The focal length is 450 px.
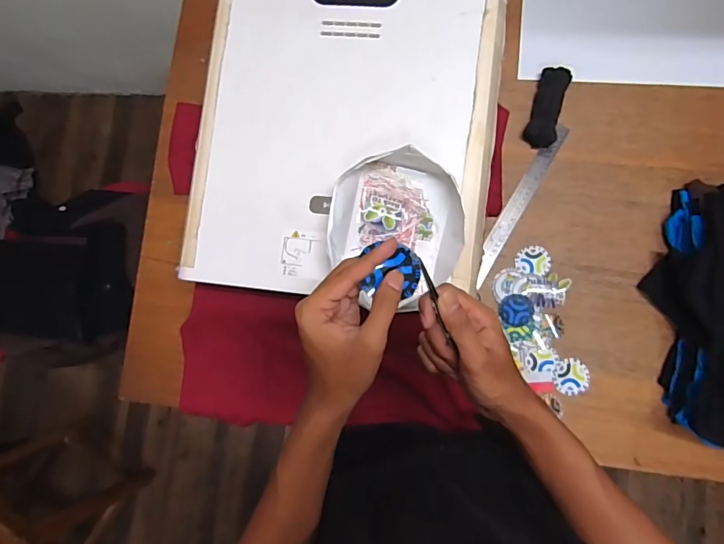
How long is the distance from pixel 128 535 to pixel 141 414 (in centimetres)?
40.0

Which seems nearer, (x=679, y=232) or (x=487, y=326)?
(x=487, y=326)

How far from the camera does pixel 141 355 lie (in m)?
0.781

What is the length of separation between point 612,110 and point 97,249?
105.9 centimetres

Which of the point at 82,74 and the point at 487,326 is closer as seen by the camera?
the point at 487,326

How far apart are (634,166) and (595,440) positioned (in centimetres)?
43.7

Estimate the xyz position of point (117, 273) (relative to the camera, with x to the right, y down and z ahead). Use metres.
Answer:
(-0.555, 0.003, 1.013)

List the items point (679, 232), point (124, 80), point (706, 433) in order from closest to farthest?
point (706, 433)
point (679, 232)
point (124, 80)

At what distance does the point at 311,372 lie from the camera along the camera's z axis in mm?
371

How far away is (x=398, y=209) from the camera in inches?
22.45

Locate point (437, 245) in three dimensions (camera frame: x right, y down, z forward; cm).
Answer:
(9.6, -3.4, 57.1)

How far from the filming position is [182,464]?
1.548 metres

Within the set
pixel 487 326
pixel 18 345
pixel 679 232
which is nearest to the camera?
pixel 487 326

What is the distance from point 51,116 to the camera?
179.3 centimetres

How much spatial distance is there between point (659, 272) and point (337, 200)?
1.734 feet

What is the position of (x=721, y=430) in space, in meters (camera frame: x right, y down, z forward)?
(0.474, 0.209, 0.587)

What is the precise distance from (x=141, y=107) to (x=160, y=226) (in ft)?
4.000

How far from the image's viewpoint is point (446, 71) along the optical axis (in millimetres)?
593

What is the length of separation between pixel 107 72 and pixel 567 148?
1.746 metres

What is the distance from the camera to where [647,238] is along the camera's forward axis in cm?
70.9

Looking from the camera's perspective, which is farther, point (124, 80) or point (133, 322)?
point (124, 80)

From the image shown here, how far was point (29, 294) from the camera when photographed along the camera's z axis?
3.272 ft

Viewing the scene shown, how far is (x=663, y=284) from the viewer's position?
69.4cm
